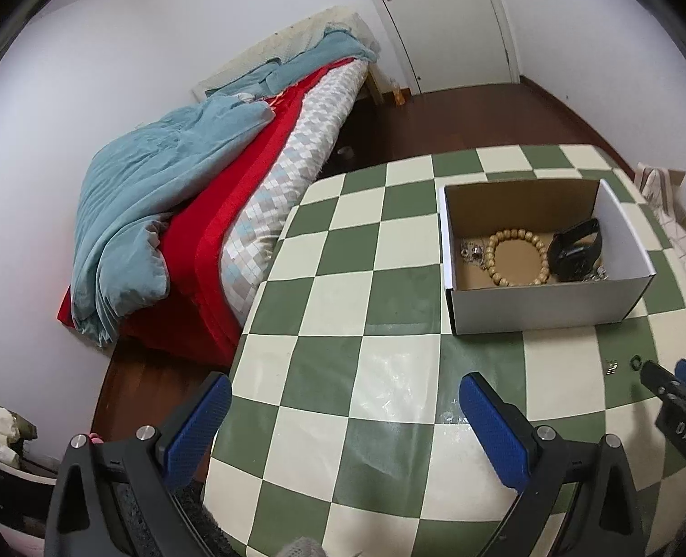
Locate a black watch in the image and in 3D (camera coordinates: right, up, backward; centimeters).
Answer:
(575,253), at (20.5, 2.6, -18.2)

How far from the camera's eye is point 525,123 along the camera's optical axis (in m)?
1.115

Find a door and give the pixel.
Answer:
[455, 31]

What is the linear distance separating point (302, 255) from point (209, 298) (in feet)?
0.645

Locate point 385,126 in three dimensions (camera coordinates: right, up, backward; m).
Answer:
(0.271, 0.986, -1.600)

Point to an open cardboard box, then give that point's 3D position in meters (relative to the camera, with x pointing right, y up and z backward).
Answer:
(541, 305), at (0.148, -0.018, -0.169)

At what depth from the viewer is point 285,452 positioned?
0.724ft

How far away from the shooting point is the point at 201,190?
61.5 centimetres

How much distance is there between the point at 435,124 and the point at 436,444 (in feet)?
5.530

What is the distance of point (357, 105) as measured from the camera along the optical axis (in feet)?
6.730

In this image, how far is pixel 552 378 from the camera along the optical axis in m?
0.168

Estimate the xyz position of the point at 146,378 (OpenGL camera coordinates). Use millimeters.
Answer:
(-991, -488, -1074)

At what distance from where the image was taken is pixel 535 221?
0.786 feet

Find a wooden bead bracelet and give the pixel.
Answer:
(518,256)

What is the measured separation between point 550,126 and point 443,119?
2.177ft

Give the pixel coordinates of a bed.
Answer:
(260, 176)

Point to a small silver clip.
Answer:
(611, 367)

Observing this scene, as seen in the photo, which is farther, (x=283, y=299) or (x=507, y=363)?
(x=283, y=299)

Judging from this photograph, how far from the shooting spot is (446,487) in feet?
0.508

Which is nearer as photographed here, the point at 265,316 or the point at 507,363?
the point at 507,363

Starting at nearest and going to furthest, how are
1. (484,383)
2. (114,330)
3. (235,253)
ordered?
(484,383)
(235,253)
(114,330)

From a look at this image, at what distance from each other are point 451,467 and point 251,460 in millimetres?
191

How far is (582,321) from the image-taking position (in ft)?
0.563
